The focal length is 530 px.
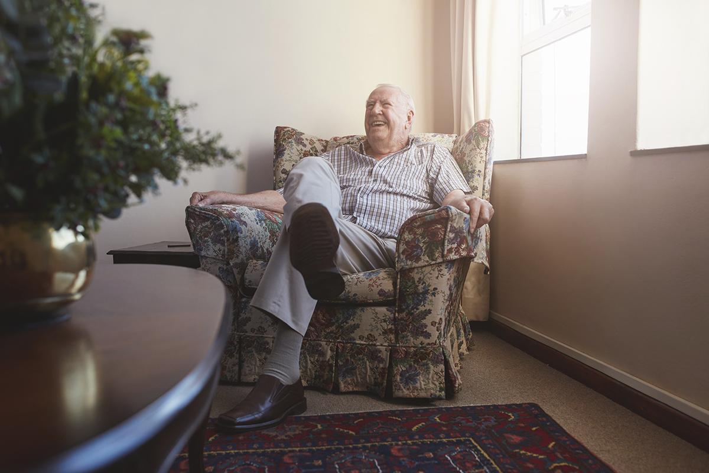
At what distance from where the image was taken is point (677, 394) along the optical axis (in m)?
1.55

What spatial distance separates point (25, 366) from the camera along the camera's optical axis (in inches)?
21.5

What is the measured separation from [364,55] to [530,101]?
0.95 meters

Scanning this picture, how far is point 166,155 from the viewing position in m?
0.65

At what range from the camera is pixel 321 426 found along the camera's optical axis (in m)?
1.58

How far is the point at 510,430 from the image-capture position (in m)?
1.53

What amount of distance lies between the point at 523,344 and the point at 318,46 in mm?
1892

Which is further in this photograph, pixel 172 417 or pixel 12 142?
pixel 12 142

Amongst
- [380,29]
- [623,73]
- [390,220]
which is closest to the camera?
[623,73]

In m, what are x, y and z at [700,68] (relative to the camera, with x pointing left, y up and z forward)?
(-1.07, 0.52, 1.65)

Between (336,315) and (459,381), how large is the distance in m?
0.48

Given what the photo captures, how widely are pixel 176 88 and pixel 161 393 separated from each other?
8.61 feet

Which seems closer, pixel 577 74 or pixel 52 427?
pixel 52 427

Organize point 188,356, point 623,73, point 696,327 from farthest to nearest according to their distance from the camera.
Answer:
point 623,73
point 696,327
point 188,356

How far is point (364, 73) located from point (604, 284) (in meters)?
1.77

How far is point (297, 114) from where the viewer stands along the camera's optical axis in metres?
2.95

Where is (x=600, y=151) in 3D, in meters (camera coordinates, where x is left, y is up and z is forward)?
(-0.87, 0.30, 1.88)

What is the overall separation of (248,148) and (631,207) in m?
1.93

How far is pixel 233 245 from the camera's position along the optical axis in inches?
75.5

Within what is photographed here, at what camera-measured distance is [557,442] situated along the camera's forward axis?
1459 millimetres

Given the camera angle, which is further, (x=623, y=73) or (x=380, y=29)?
(x=380, y=29)

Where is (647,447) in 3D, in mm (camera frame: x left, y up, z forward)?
(-802, -577, 1456)

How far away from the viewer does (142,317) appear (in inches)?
28.1
